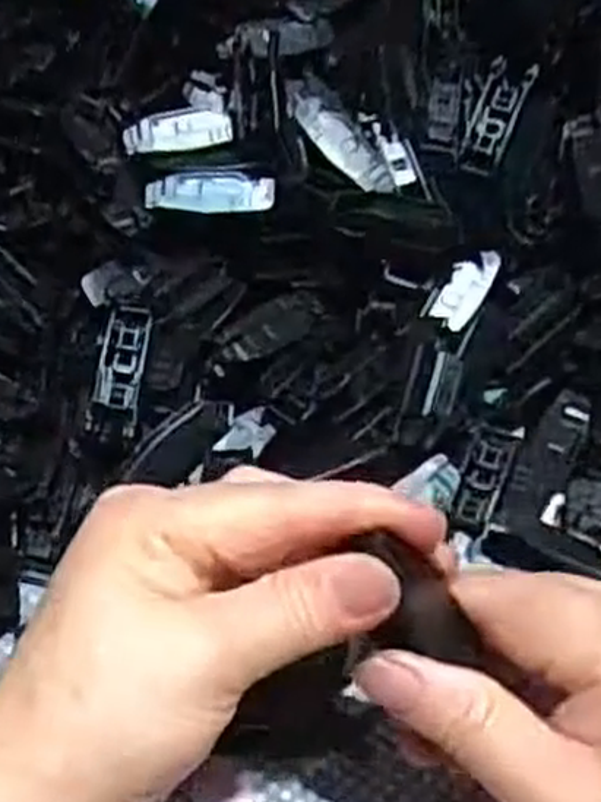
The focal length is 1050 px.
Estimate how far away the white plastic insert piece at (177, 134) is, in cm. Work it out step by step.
Opposite edges: (122, 142), (232, 123)
Physical size ≈ 4.3 cm
Size in the image = √((232 - 122)² + (142 - 123)²) = 112 px
Distance = focal length · physical size / size in the image = 1050 · 4.3 / 112 = 40.3 cm
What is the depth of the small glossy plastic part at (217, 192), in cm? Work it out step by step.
Opposite edges: (144, 192), (275, 192)
Physical size ≈ 4.9 cm
Size in the image = 275 - 144 = 131 px
Distance = focal length · physical size / size in the image = 1050 · 4.9 / 131 = 39.3 cm
